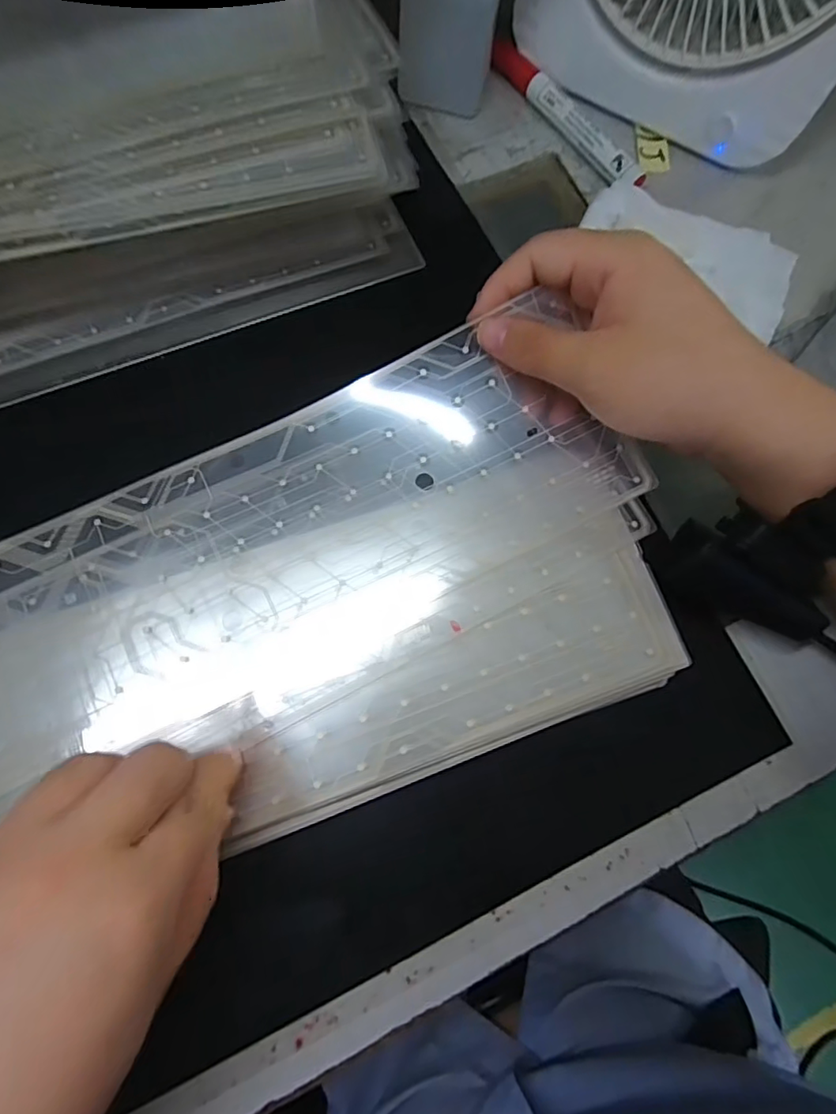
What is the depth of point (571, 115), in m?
0.332
